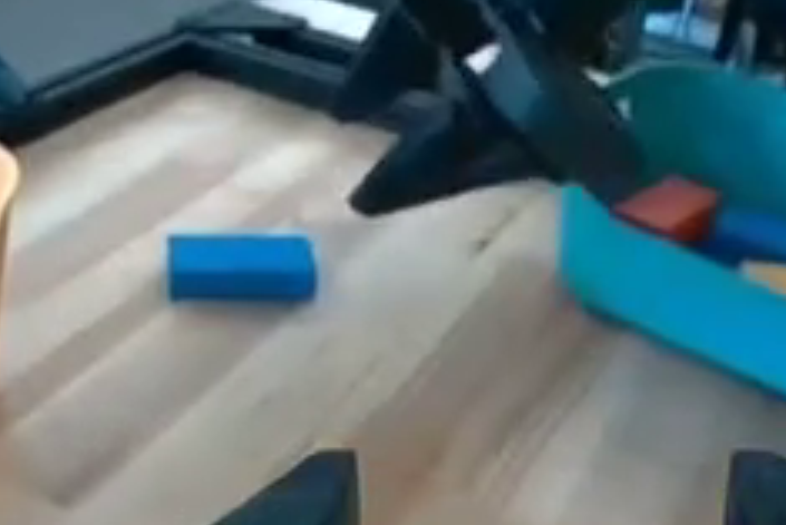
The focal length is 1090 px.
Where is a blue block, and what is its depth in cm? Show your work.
Location: (222, 262)
Edge pixels: (168, 267), (316, 267)
Size in pixels = 316 - 168 = 148 px
Physical size: about 5.9 cm
Distance from the camera = focal length * physical size / size in pixels = 1090 * 5.9 / 148 = 43.5 cm
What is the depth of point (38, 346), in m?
0.404
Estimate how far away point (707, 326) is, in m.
0.440
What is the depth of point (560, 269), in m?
0.509
